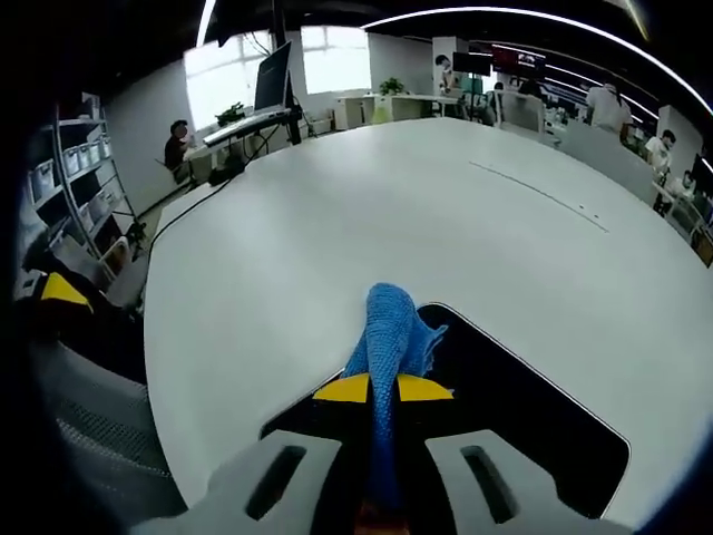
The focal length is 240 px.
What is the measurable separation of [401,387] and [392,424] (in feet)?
0.053

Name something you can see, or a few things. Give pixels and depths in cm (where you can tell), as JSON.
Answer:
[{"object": "mirror", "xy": [524, 430]}, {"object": "shelf", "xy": [67, 178]}, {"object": "cloth", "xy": [391, 334], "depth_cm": 11.2}]

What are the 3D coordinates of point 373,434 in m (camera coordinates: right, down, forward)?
(0.001, 0.062, 0.074)

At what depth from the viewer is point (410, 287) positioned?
0.598 ft

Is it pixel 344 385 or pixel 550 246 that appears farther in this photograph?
pixel 550 246

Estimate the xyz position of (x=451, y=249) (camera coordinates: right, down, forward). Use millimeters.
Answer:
(77, -20, 212)

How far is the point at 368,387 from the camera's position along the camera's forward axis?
0.287ft

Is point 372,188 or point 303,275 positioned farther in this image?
point 372,188

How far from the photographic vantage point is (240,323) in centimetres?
16.5

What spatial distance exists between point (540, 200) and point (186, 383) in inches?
19.23

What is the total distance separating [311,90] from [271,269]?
4.994 meters

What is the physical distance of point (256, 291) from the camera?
0.189m

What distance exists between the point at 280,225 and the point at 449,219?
197mm

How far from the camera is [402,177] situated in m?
0.340

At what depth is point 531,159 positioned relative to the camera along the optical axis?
45.1 cm

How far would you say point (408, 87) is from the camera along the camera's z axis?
14.415 ft

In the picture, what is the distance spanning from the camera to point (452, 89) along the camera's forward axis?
2958 millimetres
